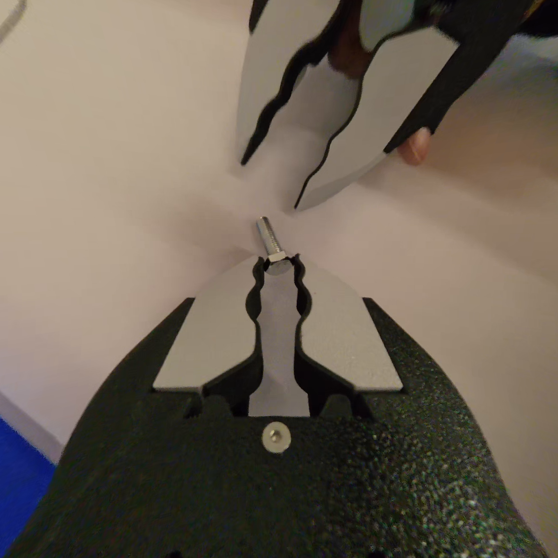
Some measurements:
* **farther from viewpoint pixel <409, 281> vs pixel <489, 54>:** pixel <409, 281>
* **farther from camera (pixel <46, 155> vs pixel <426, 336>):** pixel <46, 155>
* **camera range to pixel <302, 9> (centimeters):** 9.8
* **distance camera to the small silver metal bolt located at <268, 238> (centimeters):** 14.0
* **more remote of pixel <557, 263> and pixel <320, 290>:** pixel <557, 263>
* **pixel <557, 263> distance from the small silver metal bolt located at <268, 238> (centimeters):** 19.1
